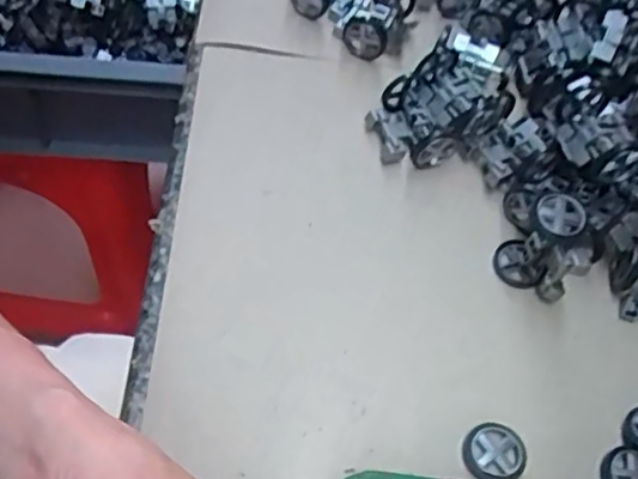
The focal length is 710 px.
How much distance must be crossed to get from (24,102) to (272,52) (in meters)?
0.31

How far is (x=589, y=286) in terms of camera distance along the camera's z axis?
1.275ft

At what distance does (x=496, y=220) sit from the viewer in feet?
1.29

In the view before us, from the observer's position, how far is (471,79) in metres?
0.43

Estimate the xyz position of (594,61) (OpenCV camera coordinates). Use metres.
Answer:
(0.155, -0.099, 0.435)

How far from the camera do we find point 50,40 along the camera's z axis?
0.68 metres

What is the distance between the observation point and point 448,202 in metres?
0.40

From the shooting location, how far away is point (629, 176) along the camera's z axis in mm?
381

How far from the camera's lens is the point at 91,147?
67.0cm

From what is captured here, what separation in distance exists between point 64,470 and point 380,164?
24.8cm

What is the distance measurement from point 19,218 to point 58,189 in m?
0.05

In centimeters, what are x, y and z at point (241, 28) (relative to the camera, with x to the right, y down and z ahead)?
(-5.0, -12.9, 45.1)

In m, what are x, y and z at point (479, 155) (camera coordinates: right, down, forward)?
(0.089, -0.046, 0.417)

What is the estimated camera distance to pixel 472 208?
40.1cm

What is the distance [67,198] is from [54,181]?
2.6cm

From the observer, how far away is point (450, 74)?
425 millimetres
